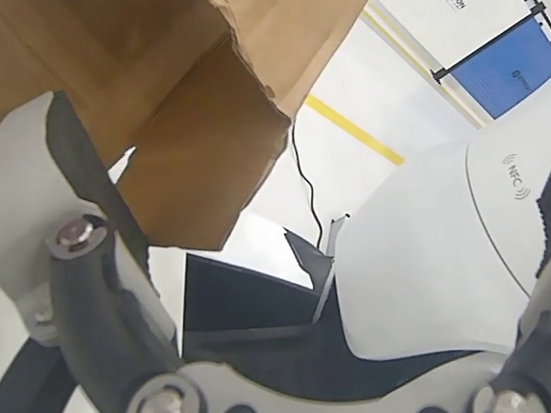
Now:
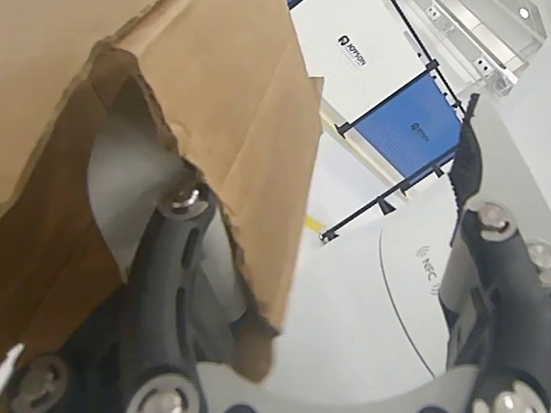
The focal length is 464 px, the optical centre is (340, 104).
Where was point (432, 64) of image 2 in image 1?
[537, 7]
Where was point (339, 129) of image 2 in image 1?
[435, 75]
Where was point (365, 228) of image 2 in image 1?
[451, 142]
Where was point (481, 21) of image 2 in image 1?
out of view
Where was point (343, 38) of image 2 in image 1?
out of view
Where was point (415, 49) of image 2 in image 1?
out of view
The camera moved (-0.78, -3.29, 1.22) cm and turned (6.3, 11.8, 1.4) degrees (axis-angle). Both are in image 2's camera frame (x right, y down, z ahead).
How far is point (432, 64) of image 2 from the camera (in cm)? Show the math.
In image 1: (537, 7)
Lens distortion: small
Corrected for the turn = (537, 7) rotated by (-6.3, -11.8, -1.4) degrees = (428, 60)
Disparity in x = 428 − 432 = -4 px, too small to triangulate
Depth ≈ 397.4 cm
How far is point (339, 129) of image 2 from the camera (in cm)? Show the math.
In image 1: (435, 75)
Lens distortion: small
Corrected for the turn = (435, 75) rotated by (-6.3, -11.8, -1.4) degrees = (338, 125)
Disparity in y = 125 − 129 = -4 px, too small to triangulate
Depth ≈ 398.1 cm
